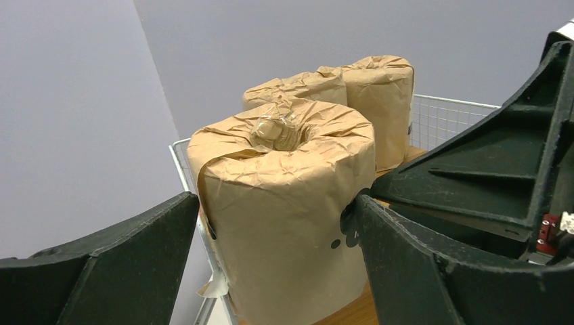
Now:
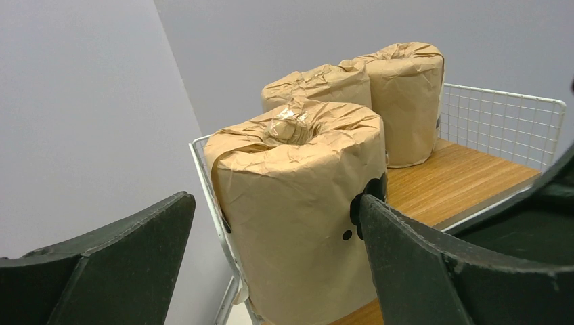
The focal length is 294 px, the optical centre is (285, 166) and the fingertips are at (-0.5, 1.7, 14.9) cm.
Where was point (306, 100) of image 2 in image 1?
[294, 98]
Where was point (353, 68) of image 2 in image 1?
[330, 73]
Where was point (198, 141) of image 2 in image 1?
[179, 143]
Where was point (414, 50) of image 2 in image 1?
[387, 62]
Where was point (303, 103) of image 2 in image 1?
[291, 102]
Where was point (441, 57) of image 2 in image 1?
[411, 68]
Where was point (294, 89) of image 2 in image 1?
[274, 91]
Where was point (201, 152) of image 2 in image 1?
[182, 154]
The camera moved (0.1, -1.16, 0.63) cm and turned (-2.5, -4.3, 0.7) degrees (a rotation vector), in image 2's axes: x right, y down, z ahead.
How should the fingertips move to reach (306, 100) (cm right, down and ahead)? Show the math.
Same point in image 1: (294, 98)
Lens distortion: small
Corrected for the turn = (294, 98) rotated by (2.5, 4.3, -0.7) degrees = (315, 84)
Shift in y = 84 − 100 = -16 px
Pixels from centre = 84 − 166 = -82 px
Depth = (focal length × move down − pixels from centre × move ahead) ÷ shift = (294 × (-1.16) − (-82) × 0.63) ÷ (-16) = (-341.04 − (-51.66)) ÷ (-16) = -289.38 ÷ (-16) = 18.1 cm
Right of the camera = (x − centre x) × depth ÷ focal length = (306 − 285) × 18.1 ÷ 294 = 1.3 cm
Down from the camera = (y − centre y) × depth ÷ focal length = (100 − 166) × 18.1 ÷ 294 = -4.1 cm
Offset = (right, down, depth) − fingertips = (1.3, -4.1, 18.1) − (-0.5, 1.7, 14.9) = (1.8, -5.8, 3.2) cm
Between the fingers? no
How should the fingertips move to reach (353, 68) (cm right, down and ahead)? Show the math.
Same point in image 1: (330, 73)
Lens distortion: small, but the point shifts too little to triangulate reliably
Depth by eye ≈ 24.8 cm
Right of the camera = (x − centre x) × depth ÷ focal length = (353 − 285) × 24.8 ÷ 294 = 5.7 cm
Down from the camera = (y − centre y) × depth ÷ focal length = (68 − 166) × 24.8 ÷ 294 = -8.3 cm
Offset = (right, down, depth) − fingertips = (5.7, -8.3, 24.8) − (-0.5, 1.7, 14.9) = (6.2, -10.0, 9.9) cm
Between the fingers? no
